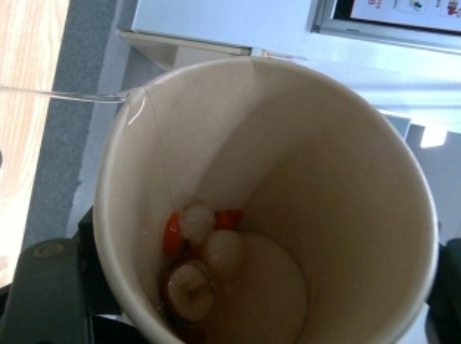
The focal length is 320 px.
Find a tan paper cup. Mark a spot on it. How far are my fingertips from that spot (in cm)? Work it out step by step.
Where the fingertips would meet: pixel (240, 191), depth ≈ 11.2 cm
Tan paper cup: pixel (243, 134), depth ≈ 12.1 cm
Forward = object depth - fingertip depth = 12.1 - 11.2 = 0.9 cm
Right of the fingertips ≈ 0.2 cm
Down from the fingertips ≈ -2.1 cm
Total distance = √(forward² + right² + down²) = √(0.9² + 0.2² + (-2.1)²) = 2.3 cm
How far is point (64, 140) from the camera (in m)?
1.42
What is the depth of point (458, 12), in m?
1.24
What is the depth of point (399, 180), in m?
0.08
